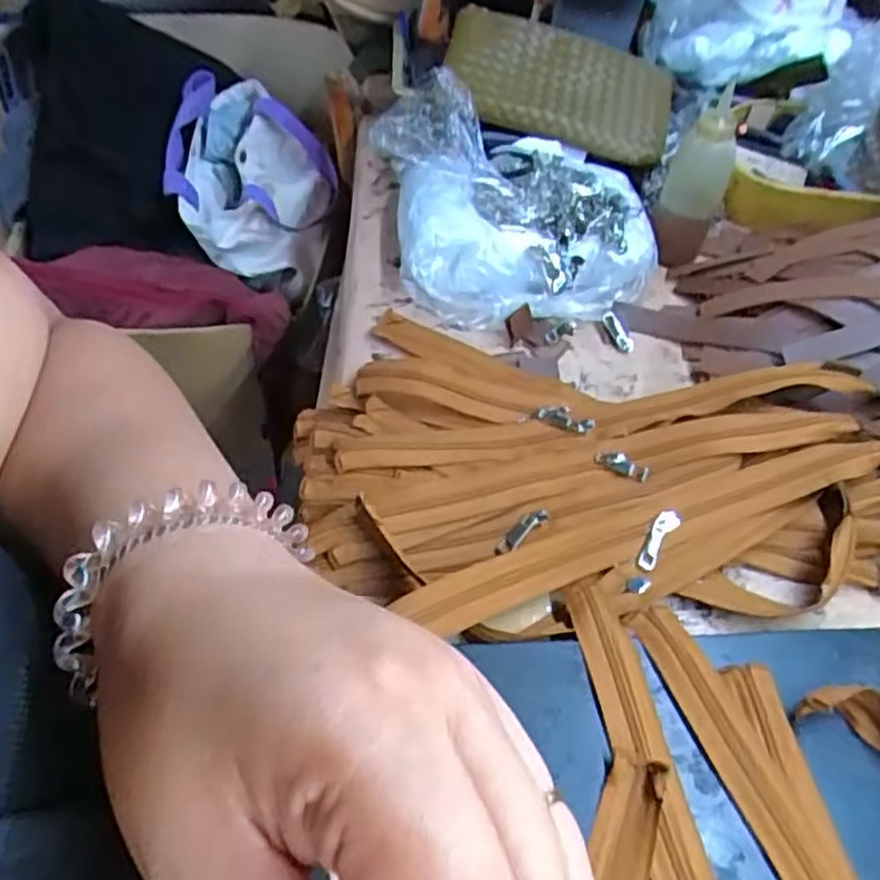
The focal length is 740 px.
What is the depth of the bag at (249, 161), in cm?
82.1
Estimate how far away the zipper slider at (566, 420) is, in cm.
52.2
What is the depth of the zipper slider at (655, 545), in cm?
45.8
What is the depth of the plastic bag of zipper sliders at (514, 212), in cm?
60.7
